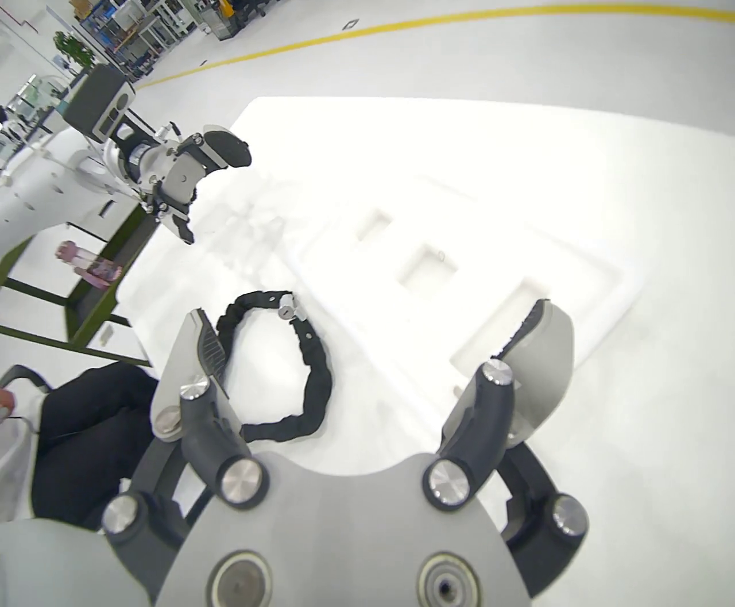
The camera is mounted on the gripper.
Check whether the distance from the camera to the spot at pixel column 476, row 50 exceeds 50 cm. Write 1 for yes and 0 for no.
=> 1
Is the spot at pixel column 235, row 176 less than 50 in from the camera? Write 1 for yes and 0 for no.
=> 1
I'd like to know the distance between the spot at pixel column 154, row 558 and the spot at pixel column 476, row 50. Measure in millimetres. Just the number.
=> 1964
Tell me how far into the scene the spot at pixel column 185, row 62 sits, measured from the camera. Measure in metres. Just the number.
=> 4.056
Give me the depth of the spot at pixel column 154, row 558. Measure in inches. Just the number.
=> 2.2
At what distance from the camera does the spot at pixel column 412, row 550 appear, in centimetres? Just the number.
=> 4.8
